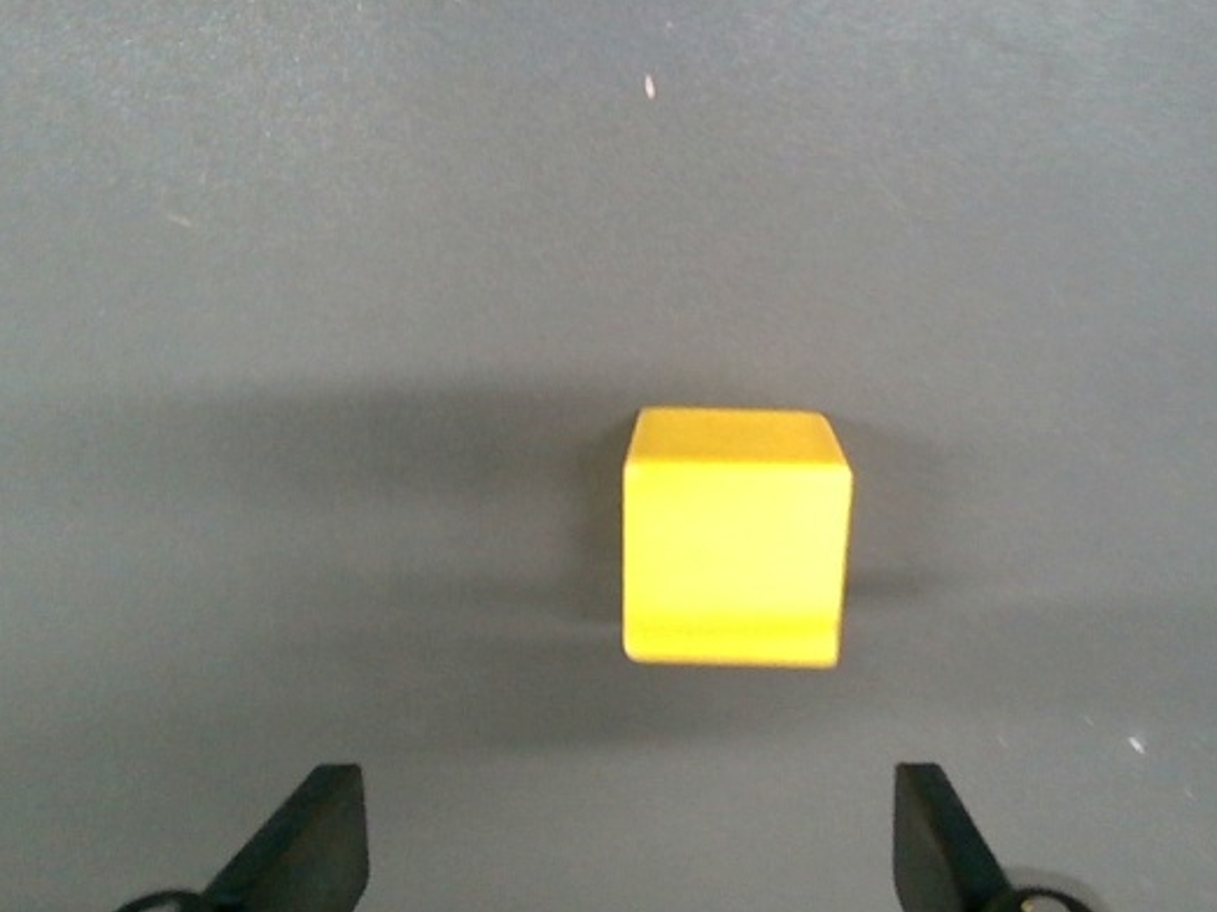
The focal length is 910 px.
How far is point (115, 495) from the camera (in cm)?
25.7
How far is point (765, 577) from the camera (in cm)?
20.5
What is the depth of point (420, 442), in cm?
25.1
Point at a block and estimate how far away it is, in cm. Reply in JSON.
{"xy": [735, 490], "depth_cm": 19.9}
